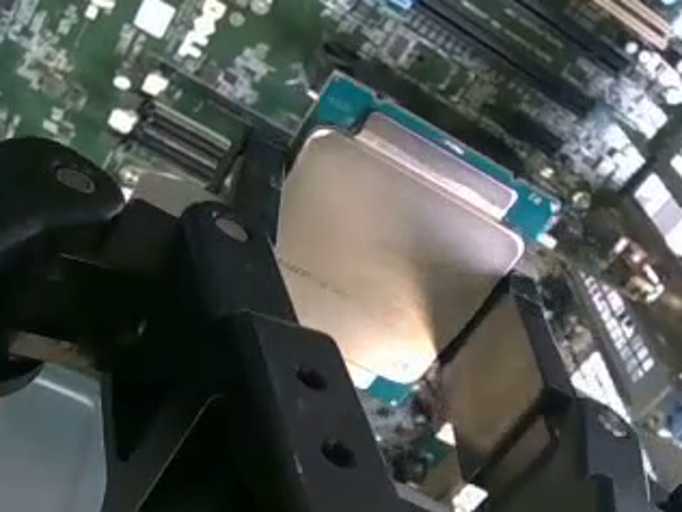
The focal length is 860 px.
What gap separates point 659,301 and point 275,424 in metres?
0.283

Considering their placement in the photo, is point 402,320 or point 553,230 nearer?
point 402,320

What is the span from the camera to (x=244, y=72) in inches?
13.79

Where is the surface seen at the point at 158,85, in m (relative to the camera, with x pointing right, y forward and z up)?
(-0.070, 0.331, 0.066)

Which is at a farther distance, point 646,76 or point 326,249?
point 646,76

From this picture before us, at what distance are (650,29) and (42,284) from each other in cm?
29.5

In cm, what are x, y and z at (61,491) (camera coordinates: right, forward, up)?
(-12.6, 38.3, -10.6)

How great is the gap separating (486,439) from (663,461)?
0.027m

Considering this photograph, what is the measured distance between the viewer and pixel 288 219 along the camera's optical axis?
0.141 meters

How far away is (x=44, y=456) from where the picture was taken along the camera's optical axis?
391 mm

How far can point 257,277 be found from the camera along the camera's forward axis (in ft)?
0.340

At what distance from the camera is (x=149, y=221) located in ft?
0.370

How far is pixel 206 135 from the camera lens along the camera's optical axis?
36.2 centimetres

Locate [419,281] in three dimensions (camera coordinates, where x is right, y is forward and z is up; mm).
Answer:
(13, 145, -4)

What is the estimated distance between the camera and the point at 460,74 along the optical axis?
1.156 feet

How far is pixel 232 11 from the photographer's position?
0.337 m

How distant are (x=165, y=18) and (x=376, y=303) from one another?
0.748ft

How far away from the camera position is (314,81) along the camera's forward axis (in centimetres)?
35.2

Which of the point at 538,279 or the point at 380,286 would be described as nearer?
the point at 380,286

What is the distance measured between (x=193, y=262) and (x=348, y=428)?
0.106 ft

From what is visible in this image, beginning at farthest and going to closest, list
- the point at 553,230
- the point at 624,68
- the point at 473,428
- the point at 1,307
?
1. the point at 553,230
2. the point at 624,68
3. the point at 473,428
4. the point at 1,307

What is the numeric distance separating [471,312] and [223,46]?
228mm

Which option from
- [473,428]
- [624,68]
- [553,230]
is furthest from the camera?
[553,230]
